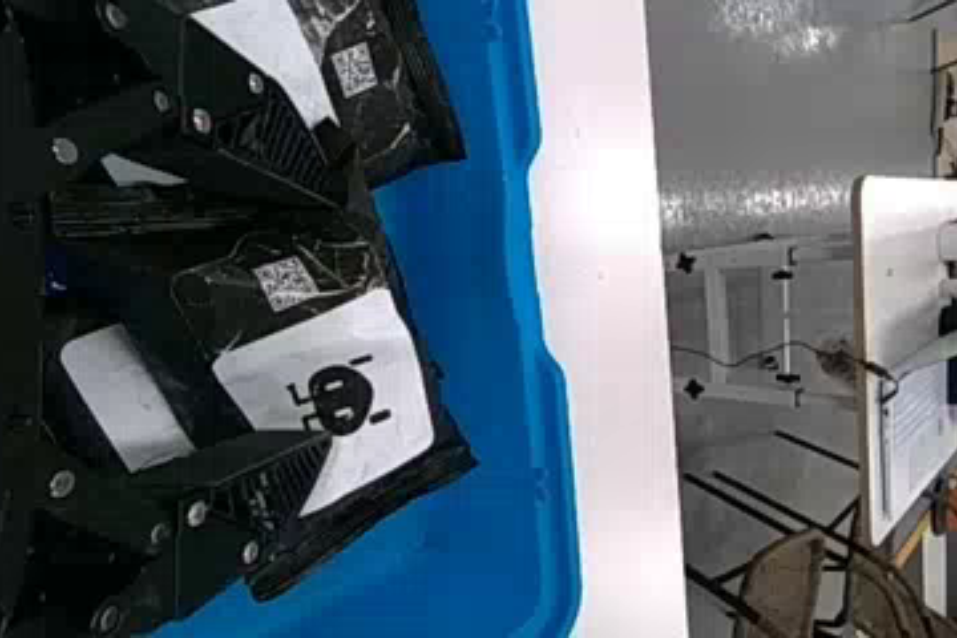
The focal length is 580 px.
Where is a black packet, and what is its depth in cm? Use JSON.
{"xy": [365, 33], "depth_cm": 18.8}
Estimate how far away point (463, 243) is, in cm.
23.8
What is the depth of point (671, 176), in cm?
177.9
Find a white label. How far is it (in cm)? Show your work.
Pixel: (330, 376)
Edge pixels: (298, 326), (374, 478)
Span in pixels = √((374 - 298)² + (478 - 326)²) = 170 px
Physical span ≈ 5.3 cm
Distance = focal length · physical span / span in pixels = 580 · 5.3 / 170 = 18.1 cm
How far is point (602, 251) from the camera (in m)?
0.371
